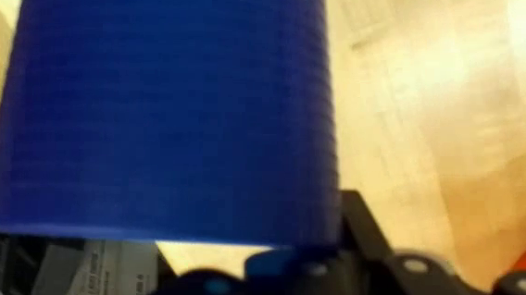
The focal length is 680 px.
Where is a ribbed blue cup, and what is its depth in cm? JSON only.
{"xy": [163, 139], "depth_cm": 11.7}
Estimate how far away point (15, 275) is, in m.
1.570
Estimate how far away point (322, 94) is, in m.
0.141
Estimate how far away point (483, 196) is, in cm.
42.5
